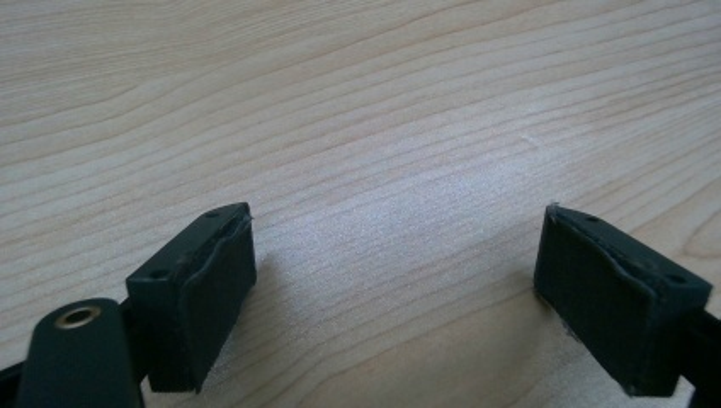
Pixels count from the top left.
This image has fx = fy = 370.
Input: Tell me which of point (332, 323) and point (504, 102) sits nearer to the lens.
Output: point (332, 323)
Input: Depth ordering question: point (312, 332) in front of point (295, 153) relative to the camera?
Output: yes
Input: How far away does point (249, 361) sit from the point where this was shot? Round it. Write numbers in words.
Output: ten centimetres
